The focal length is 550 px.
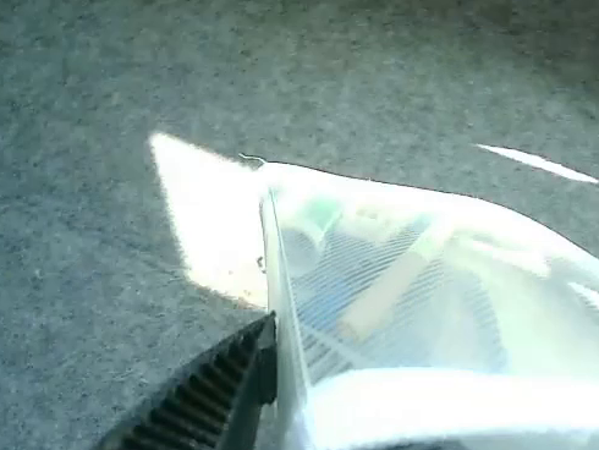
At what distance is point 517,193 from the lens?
0.34 metres

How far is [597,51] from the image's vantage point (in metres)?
0.38

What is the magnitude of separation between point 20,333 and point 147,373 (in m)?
0.07

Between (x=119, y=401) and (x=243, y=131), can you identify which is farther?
(x=243, y=131)

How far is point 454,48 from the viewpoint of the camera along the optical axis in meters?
0.37

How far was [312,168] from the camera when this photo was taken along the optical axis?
1.098ft

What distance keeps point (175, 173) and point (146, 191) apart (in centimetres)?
2.0

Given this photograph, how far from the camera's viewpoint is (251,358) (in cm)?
12.0

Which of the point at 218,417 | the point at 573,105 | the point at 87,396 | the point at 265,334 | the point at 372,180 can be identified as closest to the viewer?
the point at 218,417

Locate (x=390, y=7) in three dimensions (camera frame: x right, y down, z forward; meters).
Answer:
(0.061, -0.144, 0.376)

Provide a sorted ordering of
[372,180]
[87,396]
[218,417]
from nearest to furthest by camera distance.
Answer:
[218,417]
[87,396]
[372,180]

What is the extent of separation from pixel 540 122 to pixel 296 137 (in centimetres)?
15.7

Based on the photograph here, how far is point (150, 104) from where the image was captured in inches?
13.39

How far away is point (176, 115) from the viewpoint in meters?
0.34

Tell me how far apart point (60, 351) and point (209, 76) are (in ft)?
0.60

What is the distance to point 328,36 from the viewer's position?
0.37 metres

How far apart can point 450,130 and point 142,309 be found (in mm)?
215

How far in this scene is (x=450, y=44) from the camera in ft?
1.22

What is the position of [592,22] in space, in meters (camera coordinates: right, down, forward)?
(0.200, -0.138, 0.385)

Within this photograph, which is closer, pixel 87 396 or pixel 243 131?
pixel 87 396

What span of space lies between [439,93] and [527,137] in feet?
0.20

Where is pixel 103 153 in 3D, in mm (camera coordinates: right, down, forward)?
(-115, -42, 327)

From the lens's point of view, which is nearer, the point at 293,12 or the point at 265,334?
the point at 265,334
